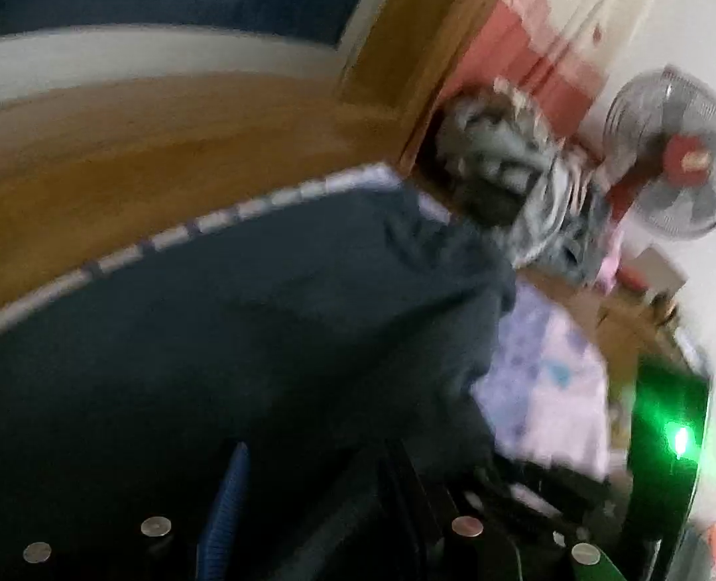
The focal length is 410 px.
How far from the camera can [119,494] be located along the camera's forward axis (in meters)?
0.132

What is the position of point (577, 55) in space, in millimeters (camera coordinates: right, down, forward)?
(522, -566, 742)

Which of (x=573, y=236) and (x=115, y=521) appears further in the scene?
(x=573, y=236)

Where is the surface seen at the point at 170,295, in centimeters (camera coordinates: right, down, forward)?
(-10.4, 0.1, 21.2)

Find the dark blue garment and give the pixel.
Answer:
(195, 375)

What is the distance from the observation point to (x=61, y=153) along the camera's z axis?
170 millimetres

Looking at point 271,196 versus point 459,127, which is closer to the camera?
point 271,196

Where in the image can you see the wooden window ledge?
(50, 190)

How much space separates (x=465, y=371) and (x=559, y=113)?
92.4 cm

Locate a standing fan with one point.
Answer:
(673, 157)

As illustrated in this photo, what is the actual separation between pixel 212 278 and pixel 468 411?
0.574ft

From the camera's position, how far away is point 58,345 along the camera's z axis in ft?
0.508

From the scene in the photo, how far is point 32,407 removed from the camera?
0.430 ft

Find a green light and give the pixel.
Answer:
(679,445)

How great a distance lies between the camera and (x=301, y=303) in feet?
0.852

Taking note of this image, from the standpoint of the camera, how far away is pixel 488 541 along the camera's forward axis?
67 mm

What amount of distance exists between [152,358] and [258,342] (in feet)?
0.201

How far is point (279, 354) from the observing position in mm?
224

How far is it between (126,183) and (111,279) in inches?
2.44

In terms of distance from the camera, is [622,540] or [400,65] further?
[400,65]

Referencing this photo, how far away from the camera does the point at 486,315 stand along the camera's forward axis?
0.305m
